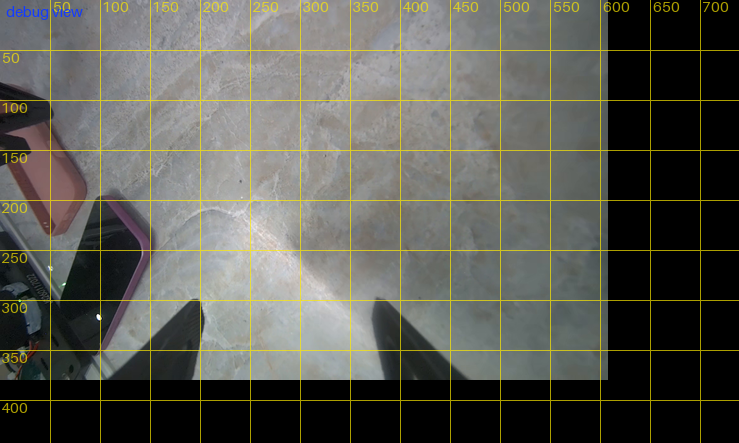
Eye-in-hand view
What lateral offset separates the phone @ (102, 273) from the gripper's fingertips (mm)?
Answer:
168 left
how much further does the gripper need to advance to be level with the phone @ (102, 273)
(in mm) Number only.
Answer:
83
